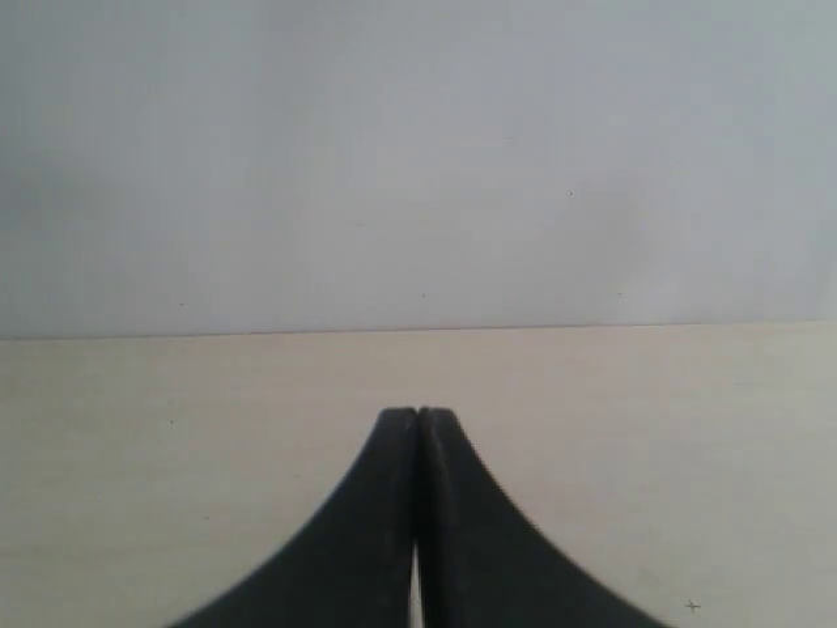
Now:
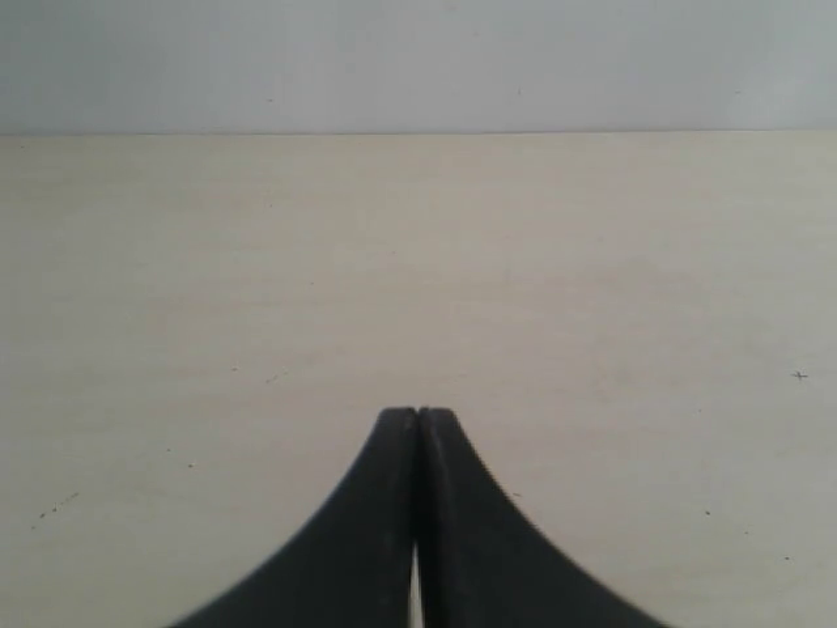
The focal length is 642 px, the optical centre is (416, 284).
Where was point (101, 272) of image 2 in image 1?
out of view
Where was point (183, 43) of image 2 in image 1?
[95, 250]
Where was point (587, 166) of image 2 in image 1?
[490, 365]
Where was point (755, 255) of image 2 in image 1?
[644, 464]
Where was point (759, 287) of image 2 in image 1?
[650, 500]
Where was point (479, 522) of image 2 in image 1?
on the gripper
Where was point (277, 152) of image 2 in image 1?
[184, 353]
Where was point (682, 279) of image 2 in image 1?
[579, 493]
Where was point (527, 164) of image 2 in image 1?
[433, 363]
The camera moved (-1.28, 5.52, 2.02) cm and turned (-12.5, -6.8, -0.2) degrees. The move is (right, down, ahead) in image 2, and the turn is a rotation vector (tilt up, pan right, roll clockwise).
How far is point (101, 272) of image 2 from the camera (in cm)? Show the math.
Match in image 1: out of view, so can't triangulate
Estimated depth ≈ 45.2 cm
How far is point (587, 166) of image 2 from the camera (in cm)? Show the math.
Match in image 1: (490, 365)
Lens distortion: small
With the camera's turn undone = (490, 365) rotated by (12.5, 6.8, 0.2) degrees = (568, 225)
Parallax in y = 225 - 166 = 59 px
Pixels from centre = 225 - 284 = -59 px
Depth = (focal length · move down - pixels from centre · move ahead) / parallax = (642 · 5.52 - (-59) · 2.02) / 59 = (3543.84 - (-119.18)) / 59 = 3663.02 / 59 = 62.1 cm
